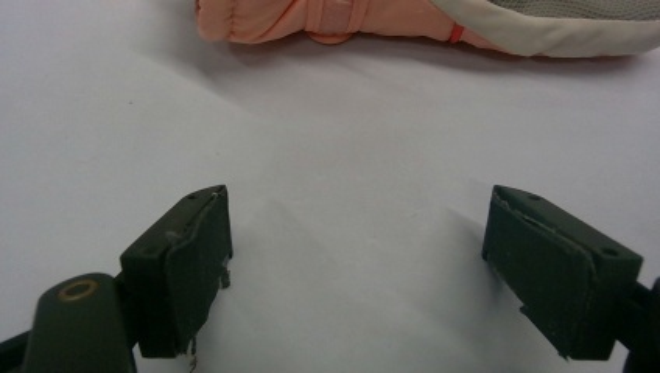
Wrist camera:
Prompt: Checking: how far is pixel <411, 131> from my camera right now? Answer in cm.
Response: Depth: 13.1 cm.

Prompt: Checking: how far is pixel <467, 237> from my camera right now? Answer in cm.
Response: Depth: 11.2 cm.

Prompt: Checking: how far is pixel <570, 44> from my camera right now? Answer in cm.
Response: Depth: 13.5 cm.

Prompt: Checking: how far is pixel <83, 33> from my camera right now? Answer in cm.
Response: Depth: 15.6 cm.

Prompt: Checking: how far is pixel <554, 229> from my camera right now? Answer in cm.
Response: Depth: 6.8 cm.

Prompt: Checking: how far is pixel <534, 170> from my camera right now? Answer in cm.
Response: Depth: 12.4 cm.

